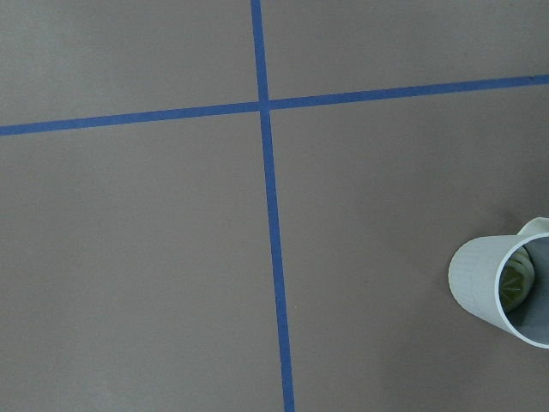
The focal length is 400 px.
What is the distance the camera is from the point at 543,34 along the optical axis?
393mm

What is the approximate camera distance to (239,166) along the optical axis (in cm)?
39.8

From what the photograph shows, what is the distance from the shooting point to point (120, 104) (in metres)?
0.408

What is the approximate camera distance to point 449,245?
0.383m

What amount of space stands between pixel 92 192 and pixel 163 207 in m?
0.075

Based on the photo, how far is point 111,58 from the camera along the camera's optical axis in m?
0.412

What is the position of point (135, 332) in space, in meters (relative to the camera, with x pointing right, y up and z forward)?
(-0.137, -0.122, 0.392)

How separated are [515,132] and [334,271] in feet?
0.729

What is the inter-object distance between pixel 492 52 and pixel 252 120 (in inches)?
9.74

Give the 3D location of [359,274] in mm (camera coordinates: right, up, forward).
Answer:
(82, -64, 385)

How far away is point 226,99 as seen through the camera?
403 mm

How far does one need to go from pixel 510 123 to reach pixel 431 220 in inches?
4.86

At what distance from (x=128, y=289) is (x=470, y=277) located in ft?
1.035

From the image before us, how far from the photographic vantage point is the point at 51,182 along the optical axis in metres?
0.406

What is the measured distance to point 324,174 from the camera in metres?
0.393

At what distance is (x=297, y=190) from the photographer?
0.394 m

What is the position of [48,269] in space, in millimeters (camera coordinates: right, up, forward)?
(-227, -61, 400)

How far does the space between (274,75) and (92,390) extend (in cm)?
36.0
